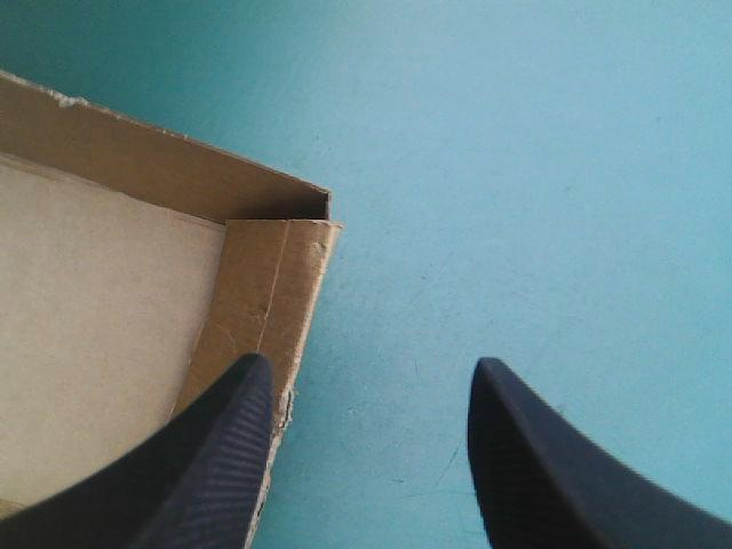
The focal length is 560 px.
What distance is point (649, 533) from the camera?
62mm

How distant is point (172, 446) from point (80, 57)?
32.4 centimetres

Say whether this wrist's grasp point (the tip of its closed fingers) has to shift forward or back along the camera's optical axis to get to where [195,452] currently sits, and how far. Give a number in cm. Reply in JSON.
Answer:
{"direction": "back", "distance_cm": 4.2}

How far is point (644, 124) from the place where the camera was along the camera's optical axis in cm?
39.6

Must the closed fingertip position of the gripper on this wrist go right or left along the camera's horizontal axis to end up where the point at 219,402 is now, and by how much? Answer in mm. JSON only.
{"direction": "left", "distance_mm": 26}

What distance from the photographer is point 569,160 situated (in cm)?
38.2

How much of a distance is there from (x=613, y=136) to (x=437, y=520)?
0.275 meters

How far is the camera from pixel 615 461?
3.22 inches

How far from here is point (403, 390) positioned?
0.344 metres

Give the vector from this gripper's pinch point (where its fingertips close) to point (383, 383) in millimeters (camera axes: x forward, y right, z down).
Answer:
(220, 10, 50)

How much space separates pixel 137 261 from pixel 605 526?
0.304 metres

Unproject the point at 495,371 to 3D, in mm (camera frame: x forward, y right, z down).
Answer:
(110, 25, 24)

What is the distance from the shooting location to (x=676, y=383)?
369 mm

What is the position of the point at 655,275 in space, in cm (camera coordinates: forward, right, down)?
(37.9, 19.4, 1.8)

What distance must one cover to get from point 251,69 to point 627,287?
0.921 feet

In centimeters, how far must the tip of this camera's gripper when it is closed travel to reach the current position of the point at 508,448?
3.6

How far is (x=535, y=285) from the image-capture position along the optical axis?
14.41 inches

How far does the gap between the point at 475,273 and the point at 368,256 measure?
0.228ft

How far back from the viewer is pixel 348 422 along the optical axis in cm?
33.6

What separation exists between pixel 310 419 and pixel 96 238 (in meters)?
0.160

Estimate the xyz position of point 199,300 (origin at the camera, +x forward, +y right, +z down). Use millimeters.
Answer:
(327, -95, 30)

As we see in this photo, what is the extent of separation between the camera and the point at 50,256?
315mm
